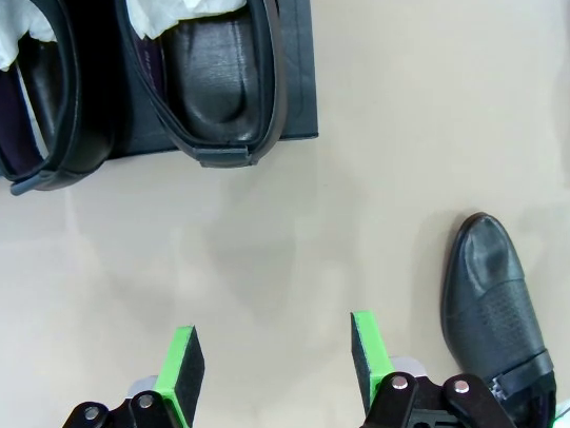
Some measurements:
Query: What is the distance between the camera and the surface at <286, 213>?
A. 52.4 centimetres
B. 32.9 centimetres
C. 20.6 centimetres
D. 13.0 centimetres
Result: B
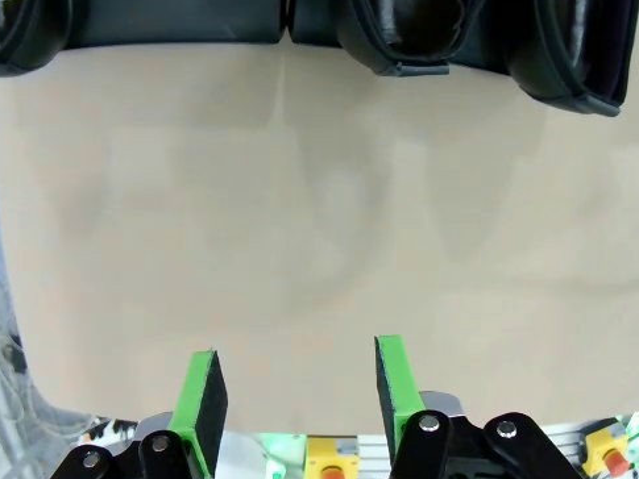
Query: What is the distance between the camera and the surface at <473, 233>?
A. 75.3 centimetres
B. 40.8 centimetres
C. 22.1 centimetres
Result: B
